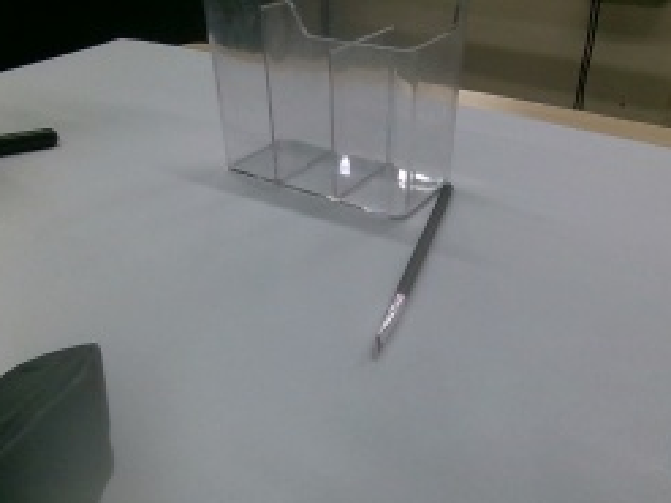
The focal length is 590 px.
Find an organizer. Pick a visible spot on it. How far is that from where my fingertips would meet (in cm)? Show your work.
Where the fingertips would meet: pixel (384, 369), depth: about 11.2 cm
Organizer: pixel (338, 72), depth: about 27.9 cm
Ahead = object depth - fingertip depth = 27.9 - 11.2 = 16.7 cm
Right of the fingertips: about -0.8 cm
Down from the fingertips: about -12.8 cm
Distance = sqrt(ahead^2 + right^2 + down^2) = sqrt(16.7^2 + (-0.8)^2 + (-12.8)^2) = 21.1 cm
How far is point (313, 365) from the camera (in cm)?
22.4
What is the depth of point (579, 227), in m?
0.299
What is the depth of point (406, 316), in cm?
24.6
